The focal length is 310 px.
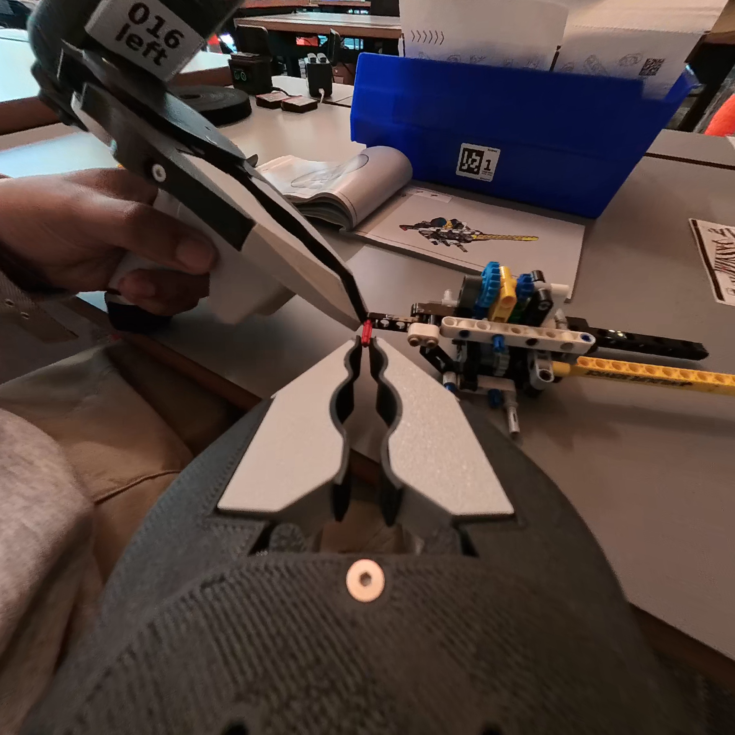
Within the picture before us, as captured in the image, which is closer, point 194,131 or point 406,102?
point 194,131

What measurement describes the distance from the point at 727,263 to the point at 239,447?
0.40m

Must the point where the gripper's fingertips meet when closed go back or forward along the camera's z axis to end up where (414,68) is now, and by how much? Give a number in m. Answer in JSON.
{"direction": "forward", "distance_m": 0.136}

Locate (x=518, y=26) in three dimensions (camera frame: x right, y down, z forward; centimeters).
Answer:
(11.7, -26.3, 23.9)

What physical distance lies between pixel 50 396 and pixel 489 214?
0.38m

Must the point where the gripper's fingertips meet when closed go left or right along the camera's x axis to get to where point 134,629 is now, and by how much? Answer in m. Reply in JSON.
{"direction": "left", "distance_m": 0.036}

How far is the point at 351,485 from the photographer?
153mm

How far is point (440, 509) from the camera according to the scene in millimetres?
65

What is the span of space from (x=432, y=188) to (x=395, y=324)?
27.5cm

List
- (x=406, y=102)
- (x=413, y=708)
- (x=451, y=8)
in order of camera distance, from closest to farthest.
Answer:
(x=413, y=708) < (x=451, y=8) < (x=406, y=102)

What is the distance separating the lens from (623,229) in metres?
0.30

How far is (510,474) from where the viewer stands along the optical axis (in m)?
0.07

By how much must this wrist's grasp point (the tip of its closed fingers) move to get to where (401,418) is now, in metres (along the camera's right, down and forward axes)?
(0.010, 0.029, -0.065)

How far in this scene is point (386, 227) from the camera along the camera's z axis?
0.29m

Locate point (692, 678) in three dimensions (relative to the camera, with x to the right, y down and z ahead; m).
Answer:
(0.147, 0.141, 0.140)

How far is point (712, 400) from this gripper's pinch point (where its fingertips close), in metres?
0.20

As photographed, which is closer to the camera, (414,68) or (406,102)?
(414,68)

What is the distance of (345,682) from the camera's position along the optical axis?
40mm

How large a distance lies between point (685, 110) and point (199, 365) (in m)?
3.16

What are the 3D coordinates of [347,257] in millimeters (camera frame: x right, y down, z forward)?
(-17, -93, 260)

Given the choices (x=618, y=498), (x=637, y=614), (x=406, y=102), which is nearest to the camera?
(x=637, y=614)

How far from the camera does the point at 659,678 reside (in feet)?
0.15

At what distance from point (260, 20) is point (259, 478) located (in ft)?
8.24

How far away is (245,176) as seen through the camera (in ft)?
0.54

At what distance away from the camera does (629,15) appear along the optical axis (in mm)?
216

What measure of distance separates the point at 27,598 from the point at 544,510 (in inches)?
5.13
